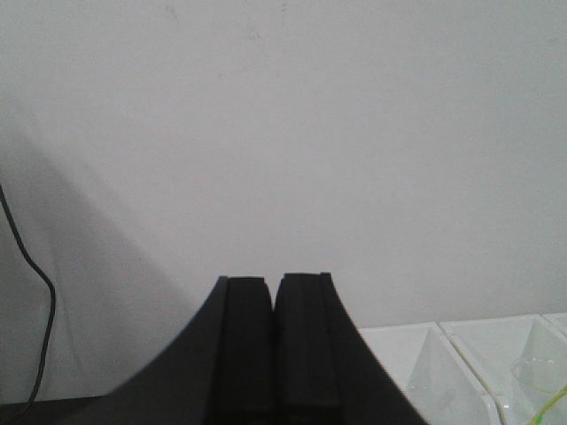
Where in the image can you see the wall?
[354,133]

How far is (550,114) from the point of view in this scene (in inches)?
27.32

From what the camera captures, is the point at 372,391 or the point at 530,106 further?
the point at 530,106

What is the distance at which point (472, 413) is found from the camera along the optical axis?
0.53 m

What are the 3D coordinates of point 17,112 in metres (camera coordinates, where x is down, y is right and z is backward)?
(-0.126, -0.394, -0.677)

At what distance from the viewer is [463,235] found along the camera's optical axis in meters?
0.73

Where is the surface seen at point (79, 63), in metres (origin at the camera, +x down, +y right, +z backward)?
(-0.197, -0.295, -0.667)

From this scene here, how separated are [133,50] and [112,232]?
0.29 m

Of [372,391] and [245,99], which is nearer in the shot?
[372,391]

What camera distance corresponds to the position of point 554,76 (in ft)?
2.24

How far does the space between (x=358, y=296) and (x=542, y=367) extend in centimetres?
27.9

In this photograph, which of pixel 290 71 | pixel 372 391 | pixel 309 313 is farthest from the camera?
pixel 290 71

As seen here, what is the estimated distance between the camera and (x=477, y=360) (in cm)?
68.5

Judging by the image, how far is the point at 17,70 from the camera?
0.67 m

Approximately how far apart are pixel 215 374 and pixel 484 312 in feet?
2.60

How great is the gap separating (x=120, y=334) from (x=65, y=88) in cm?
41.2

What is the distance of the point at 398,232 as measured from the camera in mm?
725

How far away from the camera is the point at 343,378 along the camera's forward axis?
0.245ft
